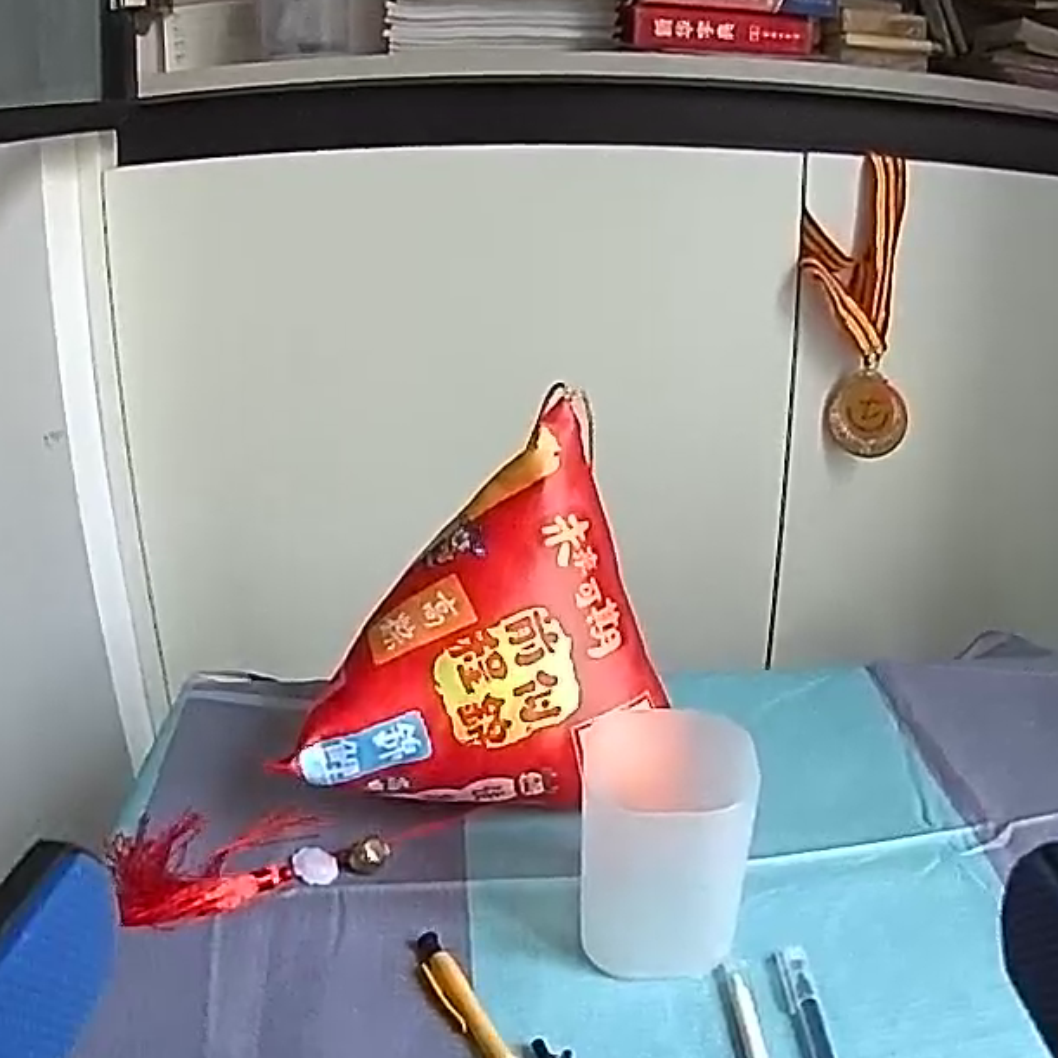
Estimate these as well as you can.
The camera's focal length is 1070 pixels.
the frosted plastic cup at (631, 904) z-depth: 40.1 centimeters
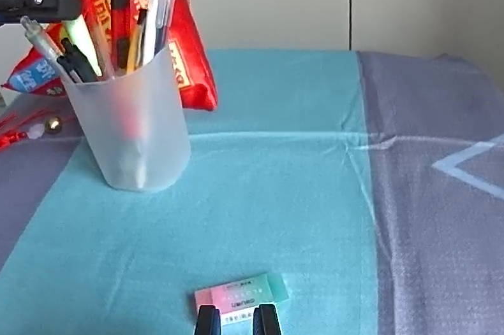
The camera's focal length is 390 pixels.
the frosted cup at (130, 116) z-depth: 23.7 centimeters
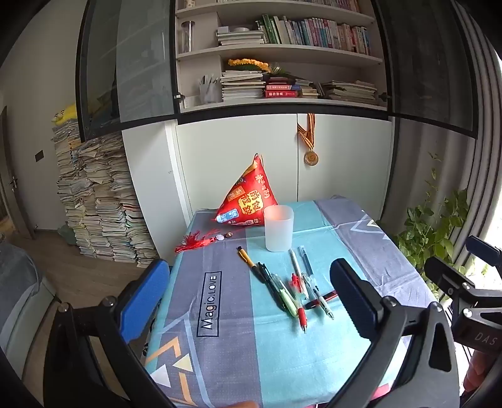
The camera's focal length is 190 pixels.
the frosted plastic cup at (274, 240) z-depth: 44.3 centimeters
